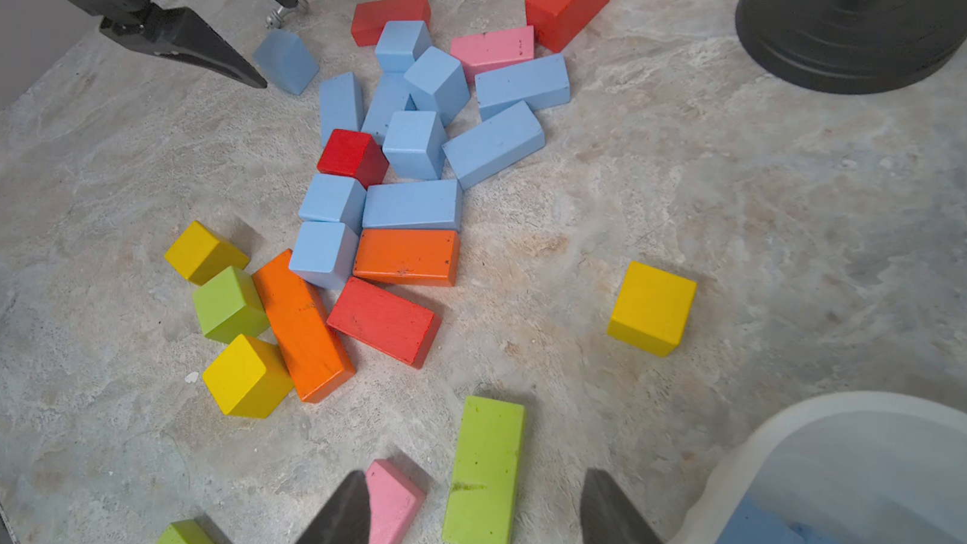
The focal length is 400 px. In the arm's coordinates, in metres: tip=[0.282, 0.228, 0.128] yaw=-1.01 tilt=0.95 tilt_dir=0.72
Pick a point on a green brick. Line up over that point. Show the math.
Green brick: pixel (487, 474)
Going straight down, the gripper lands at: (527, 482)
Offset right in the picture ~ -0.017 m
Offset up in the picture ~ 0.003 m
Picture right, in the arm's axes = (cos(yaw), sin(yaw)) = (cos(-1.01), sin(-1.01)) = (0.532, -0.847)
Picture up, in the arm's axes = (-sin(yaw), cos(yaw)) = (0.847, 0.532)
Move = offset right * picture right + offset up * picture up = -0.017 * (0.532, -0.847) + 0.003 * (0.847, 0.532) = (-0.007, 0.016) m
Target = tip + move = (0.282, 0.228) + (-0.007, 0.016) = (0.275, 0.244) m
Length of the move = sqrt((-0.007)**2 + 0.016**2) = 0.017 m
Lined up before the move (within 0.02 m)? 0.017 < 0.02, so yes
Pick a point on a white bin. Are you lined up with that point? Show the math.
White bin: pixel (851, 406)
Going straight down, the gripper lands at: (527, 482)
Offset right in the picture ~ 0.110 m
Offset up in the picture ~ 0.022 m
Picture right, in the arm's axes = (cos(yaw), sin(yaw)) = (cos(-1.01), sin(-1.01)) = (0.532, -0.847)
Picture up, in the arm's axes = (-sin(yaw), cos(yaw)) = (0.847, 0.532)
Move = offset right * picture right + offset up * picture up = 0.110 * (0.532, -0.847) + 0.022 * (0.847, 0.532) = (0.077, -0.081) m
Target = tip + move = (0.282, 0.228) + (0.077, -0.081) = (0.359, 0.147) m
Length of the move = sqrt(0.077**2 + (-0.081)**2) = 0.112 m
Lined up (within 0.02 m)? 0.112 >= 0.02, so no
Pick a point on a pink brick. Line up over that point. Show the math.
Pink brick: pixel (393, 511)
Going straight down, the gripper lands at: (527, 482)
Offset right in the picture ~ -0.063 m
Offset up in the picture ~ -0.012 m
Picture right, in the arm's axes = (cos(yaw), sin(yaw)) = (cos(-1.01), sin(-1.01)) = (0.532, -0.847)
Picture up, in the arm's axes = (-sin(yaw), cos(yaw)) = (0.847, 0.532)
Move = offset right * picture right + offset up * picture up = -0.063 * (0.532, -0.847) + (-0.012) * (0.847, 0.532) = (-0.044, 0.047) m
Target = tip + move = (0.282, 0.228) + (-0.044, 0.047) = (0.238, 0.275) m
Length of the move = sqrt((-0.044)**2 + 0.047**2) = 0.064 m
Lined up before the move (within 0.02 m)? 0.064 >= 0.02, so no
